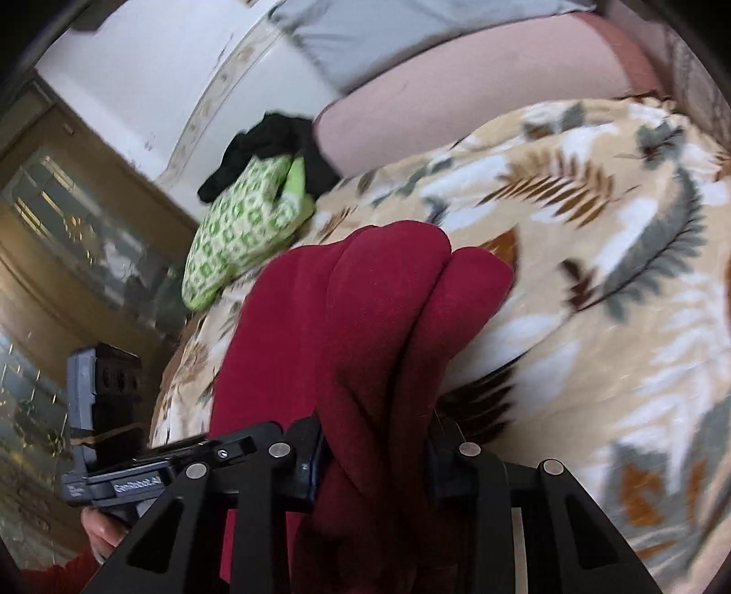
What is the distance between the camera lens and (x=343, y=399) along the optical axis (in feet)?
0.29

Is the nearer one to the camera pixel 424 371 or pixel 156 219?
pixel 424 371

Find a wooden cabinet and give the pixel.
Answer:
(69, 251)

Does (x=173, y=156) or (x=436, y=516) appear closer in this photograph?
(x=436, y=516)

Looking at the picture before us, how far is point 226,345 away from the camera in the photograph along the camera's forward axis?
0.54 meters

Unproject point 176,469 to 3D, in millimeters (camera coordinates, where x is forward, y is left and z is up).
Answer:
(110, 101, -77)

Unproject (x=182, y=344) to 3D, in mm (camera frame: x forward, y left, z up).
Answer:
(770, 600, -67)

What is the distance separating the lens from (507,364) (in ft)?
0.61

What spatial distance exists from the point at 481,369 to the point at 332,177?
495mm

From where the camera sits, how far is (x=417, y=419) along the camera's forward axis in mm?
83

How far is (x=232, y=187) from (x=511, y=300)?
661mm

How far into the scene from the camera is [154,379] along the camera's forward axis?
93.5cm

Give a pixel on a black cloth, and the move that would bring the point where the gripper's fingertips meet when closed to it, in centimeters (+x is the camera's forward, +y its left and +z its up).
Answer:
(265, 142), offset (41.5, 24.6, 47.3)

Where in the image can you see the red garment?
(366,320)

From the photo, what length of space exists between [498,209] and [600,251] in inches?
5.44

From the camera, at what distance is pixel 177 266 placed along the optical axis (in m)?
1.06

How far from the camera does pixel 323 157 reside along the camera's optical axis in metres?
0.52

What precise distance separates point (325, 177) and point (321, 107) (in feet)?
1.14

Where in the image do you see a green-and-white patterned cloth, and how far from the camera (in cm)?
(242, 224), 54.1 cm

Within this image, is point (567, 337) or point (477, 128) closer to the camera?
point (567, 337)

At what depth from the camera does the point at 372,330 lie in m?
0.09

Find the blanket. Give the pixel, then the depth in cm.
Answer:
(594, 274), 16.3 cm
